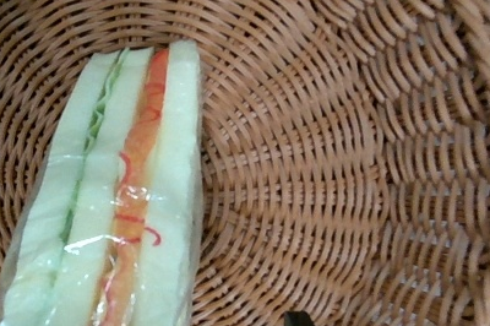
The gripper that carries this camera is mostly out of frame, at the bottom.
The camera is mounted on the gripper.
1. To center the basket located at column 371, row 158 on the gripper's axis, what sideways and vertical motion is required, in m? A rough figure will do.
Right by 0.10 m, then up by 0.05 m.
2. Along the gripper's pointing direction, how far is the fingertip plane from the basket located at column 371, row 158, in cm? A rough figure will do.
6 cm.
